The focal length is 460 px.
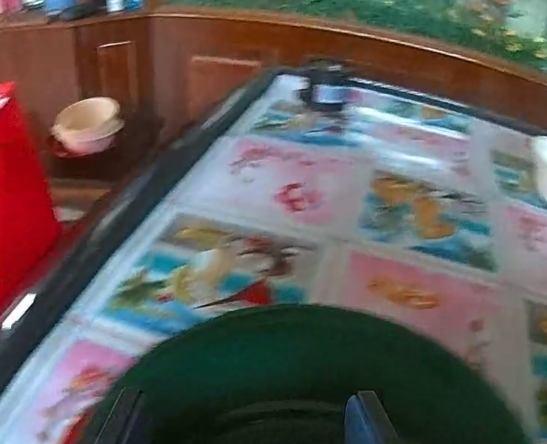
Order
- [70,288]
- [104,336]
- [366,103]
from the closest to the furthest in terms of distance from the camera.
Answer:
[104,336], [70,288], [366,103]

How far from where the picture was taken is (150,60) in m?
1.418

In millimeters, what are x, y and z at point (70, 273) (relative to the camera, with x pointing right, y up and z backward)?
(-141, -33, -299)

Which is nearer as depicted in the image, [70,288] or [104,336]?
[104,336]

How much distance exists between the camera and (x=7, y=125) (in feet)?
1.724

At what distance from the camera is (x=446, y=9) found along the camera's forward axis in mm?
1194

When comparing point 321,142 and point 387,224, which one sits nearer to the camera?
point 387,224

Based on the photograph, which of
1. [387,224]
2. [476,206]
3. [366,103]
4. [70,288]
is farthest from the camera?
[366,103]

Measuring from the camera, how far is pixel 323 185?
0.429 meters

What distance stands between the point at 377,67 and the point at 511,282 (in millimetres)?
1058

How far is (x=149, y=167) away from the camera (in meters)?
0.428

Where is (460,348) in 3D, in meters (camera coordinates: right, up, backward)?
(0.125, -0.080, -0.279)

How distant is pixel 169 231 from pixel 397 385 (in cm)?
22.5

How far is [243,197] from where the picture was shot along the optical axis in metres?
0.403

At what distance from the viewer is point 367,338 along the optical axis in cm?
19.0

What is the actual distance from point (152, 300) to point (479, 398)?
208mm

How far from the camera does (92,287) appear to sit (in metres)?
0.298

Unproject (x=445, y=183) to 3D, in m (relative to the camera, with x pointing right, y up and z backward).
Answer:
(0.179, 0.044, -0.461)

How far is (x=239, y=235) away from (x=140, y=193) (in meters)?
0.101

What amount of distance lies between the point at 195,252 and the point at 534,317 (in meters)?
0.262

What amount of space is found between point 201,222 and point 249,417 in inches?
7.95

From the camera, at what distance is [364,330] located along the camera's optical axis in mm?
190

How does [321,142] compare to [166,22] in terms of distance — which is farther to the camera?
[166,22]
